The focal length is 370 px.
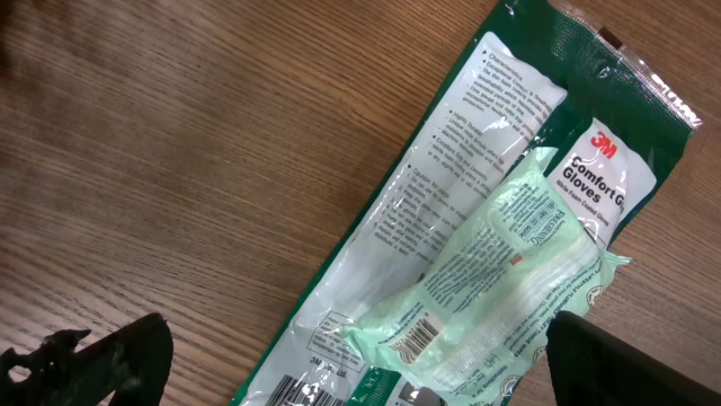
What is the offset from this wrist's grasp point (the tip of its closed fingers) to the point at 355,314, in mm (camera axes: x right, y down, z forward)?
(-3, 21, 88)

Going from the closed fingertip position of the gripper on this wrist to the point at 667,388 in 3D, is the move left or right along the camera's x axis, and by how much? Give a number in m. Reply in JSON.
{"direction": "right", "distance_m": 0.054}

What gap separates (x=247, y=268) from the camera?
187mm

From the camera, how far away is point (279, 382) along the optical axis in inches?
6.90

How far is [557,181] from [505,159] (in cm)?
3.2

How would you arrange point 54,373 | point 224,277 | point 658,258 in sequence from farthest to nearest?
point 658,258
point 224,277
point 54,373

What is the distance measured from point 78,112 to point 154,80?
0.124 ft

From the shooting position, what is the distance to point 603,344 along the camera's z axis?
2.97 inches

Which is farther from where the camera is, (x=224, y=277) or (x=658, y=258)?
(x=658, y=258)

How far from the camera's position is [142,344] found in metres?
0.082

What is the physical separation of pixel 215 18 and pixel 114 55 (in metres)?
0.050

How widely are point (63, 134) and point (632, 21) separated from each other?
0.996 ft

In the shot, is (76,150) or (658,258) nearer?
(76,150)

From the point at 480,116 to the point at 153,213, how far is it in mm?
168

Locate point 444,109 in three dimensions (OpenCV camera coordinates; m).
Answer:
(0.041, -0.047, 0.181)

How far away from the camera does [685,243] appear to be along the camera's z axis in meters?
0.223

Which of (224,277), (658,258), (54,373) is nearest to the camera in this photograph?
(54,373)

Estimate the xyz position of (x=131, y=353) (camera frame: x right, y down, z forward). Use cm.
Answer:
(-5.0, 3.2, 7.9)

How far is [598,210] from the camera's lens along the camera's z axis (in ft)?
0.645

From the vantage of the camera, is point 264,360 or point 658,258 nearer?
point 264,360

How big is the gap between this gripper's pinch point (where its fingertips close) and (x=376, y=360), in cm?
8.5

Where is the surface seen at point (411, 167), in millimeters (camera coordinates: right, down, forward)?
(24, -18, 181)

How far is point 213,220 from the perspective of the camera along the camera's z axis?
182 millimetres

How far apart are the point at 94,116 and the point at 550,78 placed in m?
0.226

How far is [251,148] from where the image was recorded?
0.596 feet

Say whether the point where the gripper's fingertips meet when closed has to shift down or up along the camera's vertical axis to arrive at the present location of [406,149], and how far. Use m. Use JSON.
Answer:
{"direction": "up", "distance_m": 0.061}

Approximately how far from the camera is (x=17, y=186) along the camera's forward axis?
168mm
